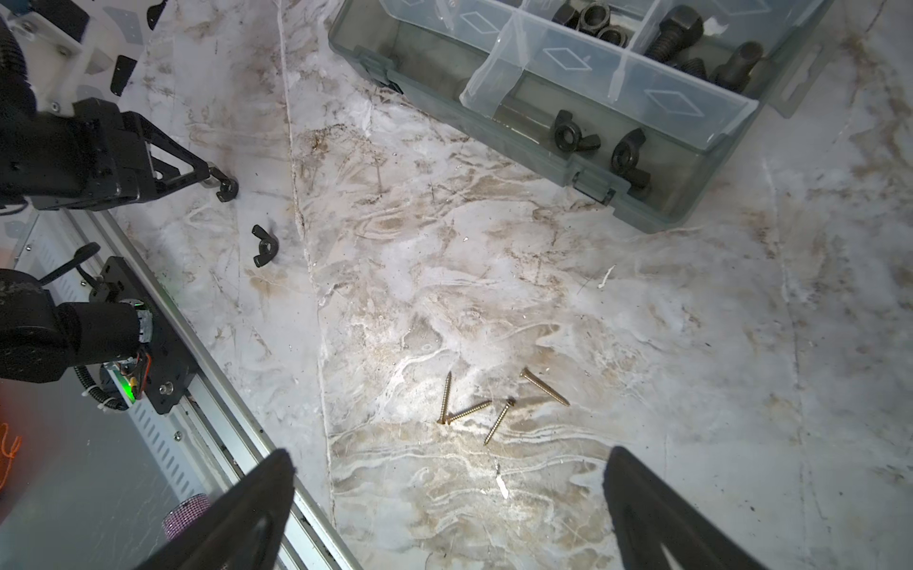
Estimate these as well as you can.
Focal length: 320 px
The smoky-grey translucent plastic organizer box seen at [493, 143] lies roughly 21 centimetres from the fingertips.
